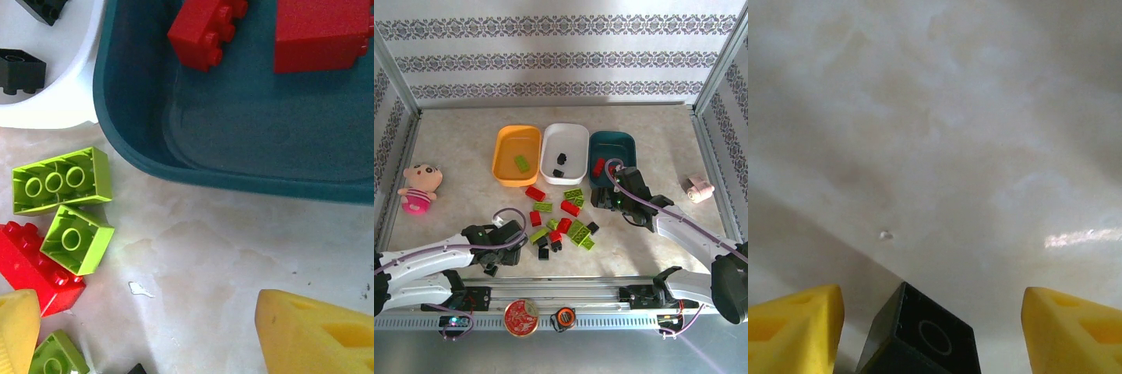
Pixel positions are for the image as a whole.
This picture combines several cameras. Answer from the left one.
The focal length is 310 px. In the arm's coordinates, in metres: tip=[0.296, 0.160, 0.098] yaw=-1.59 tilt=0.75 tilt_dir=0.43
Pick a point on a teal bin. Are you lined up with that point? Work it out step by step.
Teal bin: at (129, 130)
Where the gripper would land if lowered vertically: (205, 281)
Error right in the image ≈ -0.023 m
Error up in the image ≈ 0.074 m
Image right, in the arm's axes = (cos(yaw), sin(yaw)) = (cos(-1.59), sin(-1.59)) = (-0.019, -1.000)
Image up, in the arm's axes = (-sin(yaw), cos(yaw)) = (1.000, -0.019)
Move = error right × image right + error up × image up = -0.023 × (-0.019, -1.000) + 0.074 × (1.000, -0.019) = (0.074, 0.022) m
Target = tip + move = (0.296, 0.160) + (0.074, 0.022) = (0.370, 0.182) m
Length of the move = √(0.074² + 0.022²) = 0.077 m
Lined up (within 0.02 m)? 0.077 ≥ 0.02, so no
